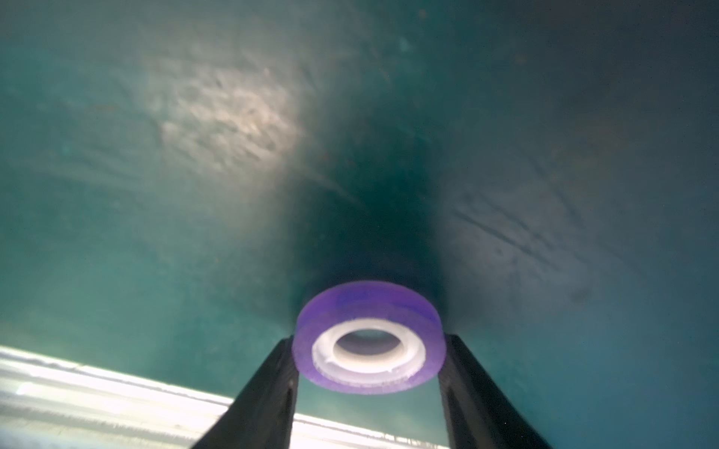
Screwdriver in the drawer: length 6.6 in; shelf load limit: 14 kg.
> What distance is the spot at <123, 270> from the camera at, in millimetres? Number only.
83
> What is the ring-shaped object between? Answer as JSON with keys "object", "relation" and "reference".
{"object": "purple and white ring", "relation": "between", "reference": "two dark gripper fingers"}
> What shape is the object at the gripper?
A round ring
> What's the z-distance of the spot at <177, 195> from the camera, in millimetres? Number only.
67
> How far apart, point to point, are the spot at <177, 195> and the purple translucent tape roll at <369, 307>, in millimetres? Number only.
60
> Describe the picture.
Two dark gripper fingers are at a purple roll with a white core, in front of a scuffed dark green surface with a pale strip along the lower edge.
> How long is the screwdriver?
The screwdriver is 6.6 in long.
